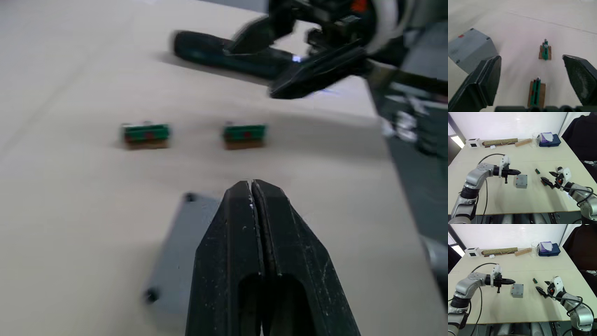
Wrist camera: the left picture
From the lens, the spot at (240, 154) is about eleven inches away.
The electric screwdriver located at (211, 49) and the spot at (108, 148) differ in depth, and the closer of them is the spot at (108, 148).
The distance separating the spot at (110, 51) and the electric screwdriver located at (211, 49) is roughly six inches.
The spot at (223, 222) appears at a camera distance of three inches.
As far as I can tell, the spot at (251, 196) is three inches from the camera.
Of the spot at (290, 240) and the spot at (432, 273), the one sitting further away is the spot at (432, 273).
